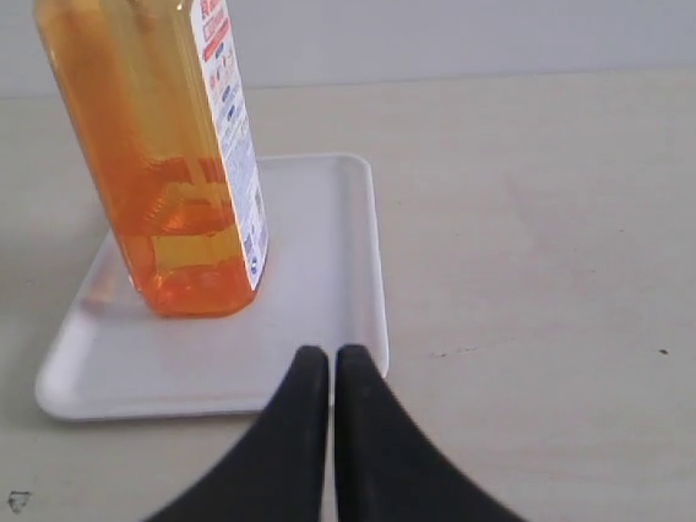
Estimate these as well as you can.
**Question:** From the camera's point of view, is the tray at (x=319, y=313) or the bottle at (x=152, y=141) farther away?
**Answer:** The tray

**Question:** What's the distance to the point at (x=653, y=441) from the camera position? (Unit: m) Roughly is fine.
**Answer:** 0.30 metres

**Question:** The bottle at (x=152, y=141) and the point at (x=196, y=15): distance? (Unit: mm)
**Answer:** 67 millimetres

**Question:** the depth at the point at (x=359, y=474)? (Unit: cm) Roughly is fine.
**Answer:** 8 centimetres

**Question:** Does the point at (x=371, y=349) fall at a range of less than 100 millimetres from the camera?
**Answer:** Nope

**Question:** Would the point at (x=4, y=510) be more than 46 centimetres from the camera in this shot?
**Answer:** Nope

